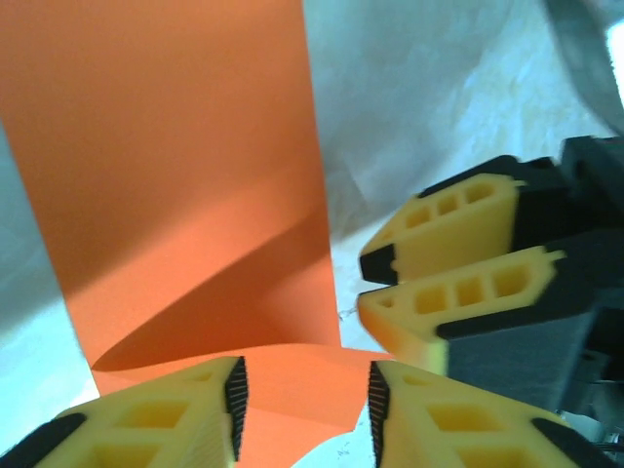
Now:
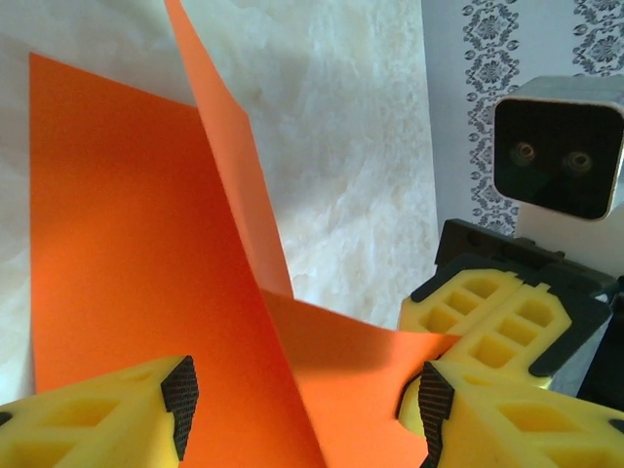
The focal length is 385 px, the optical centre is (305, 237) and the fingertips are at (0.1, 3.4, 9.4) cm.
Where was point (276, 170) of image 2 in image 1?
[368, 58]
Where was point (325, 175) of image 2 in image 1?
[444, 48]
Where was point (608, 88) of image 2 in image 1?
out of view
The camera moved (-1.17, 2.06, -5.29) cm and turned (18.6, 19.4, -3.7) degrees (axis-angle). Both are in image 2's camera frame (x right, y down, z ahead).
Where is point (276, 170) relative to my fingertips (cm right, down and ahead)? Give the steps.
Same point in image 1: (368, 58)
Lens distortion: small
With the camera's turn undone = (368, 58) rotated by (-18.6, -19.4, 3.7) degrees = (242, 195)
Disparity in x = 242 - 276 = -34 px
Pixels from centre = 242 - 305 = -63 px
Depth = (focal length * move right - pixels from centre * move ahead) / disparity = (385 * (-1.17) - (-63) * (-5.29)) / (-34) = (-450.45 - 333.27) / (-34) = -783.72 / (-34) = 23.1 cm
Right of the camera = (x - centre x) * depth / focal length = (276 - 305) * 23.1 / 385 = -1.7 cm
Down from the camera = (y - centre y) * depth / focal length = (170 - 237) * 23.1 / 385 = -4.0 cm
From the fingertips = (right, down, depth) - fingertips = (-1.7, -4.0, 23.1) - (0.1, 3.4, 9.4) = (-1.8, -7.4, 13.7) cm
Would closing now pinch that exact spot? no
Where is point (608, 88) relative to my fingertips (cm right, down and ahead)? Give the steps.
Same point in image 1: out of view, so can't triangulate
Estimated depth: about 12.0 cm
Right of the camera: about 9.6 cm
Down from the camera: about -4.7 cm
From the fingertips = (right, down, depth) - fingertips = (9.6, -4.7, 12.0) - (0.1, 3.4, 9.4) = (9.5, -8.1, 2.6) cm
Would closing now pinch that exact spot? no
